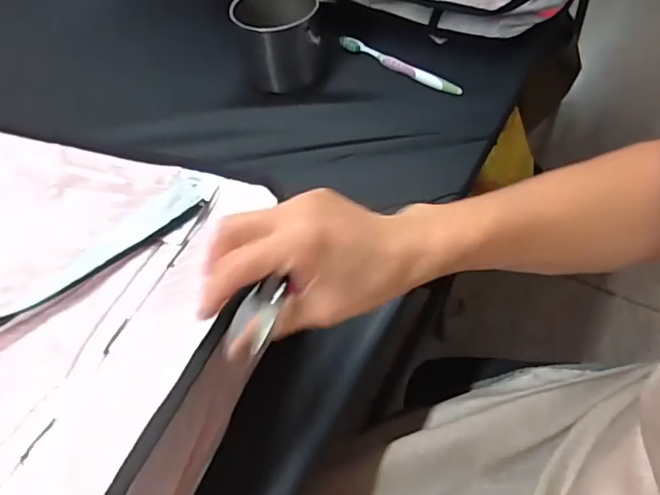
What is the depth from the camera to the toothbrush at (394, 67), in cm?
66.4
